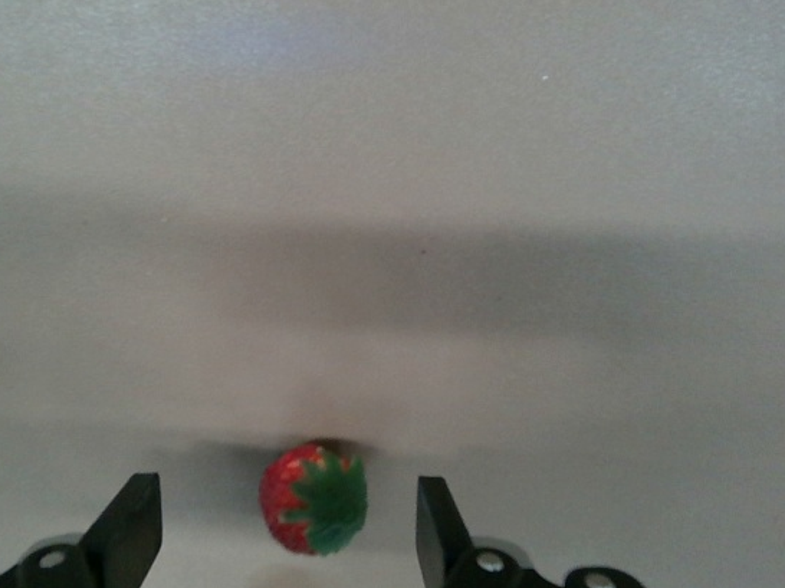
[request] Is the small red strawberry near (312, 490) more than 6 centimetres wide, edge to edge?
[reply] No
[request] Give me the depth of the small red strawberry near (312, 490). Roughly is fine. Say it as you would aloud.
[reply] Sixteen centimetres
